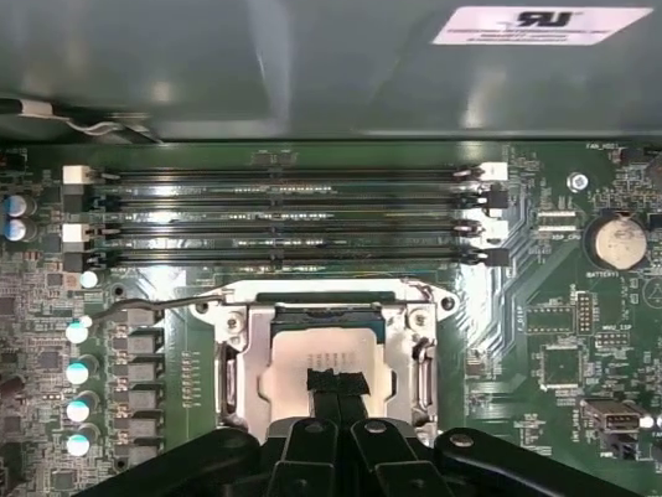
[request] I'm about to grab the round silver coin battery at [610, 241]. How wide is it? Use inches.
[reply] 0.8in
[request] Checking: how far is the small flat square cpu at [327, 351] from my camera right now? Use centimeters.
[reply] 18.2cm
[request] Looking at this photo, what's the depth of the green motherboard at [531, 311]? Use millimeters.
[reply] 192mm
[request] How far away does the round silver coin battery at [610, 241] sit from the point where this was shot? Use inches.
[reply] 7.4in
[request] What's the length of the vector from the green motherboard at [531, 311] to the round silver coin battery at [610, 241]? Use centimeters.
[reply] 4.0cm
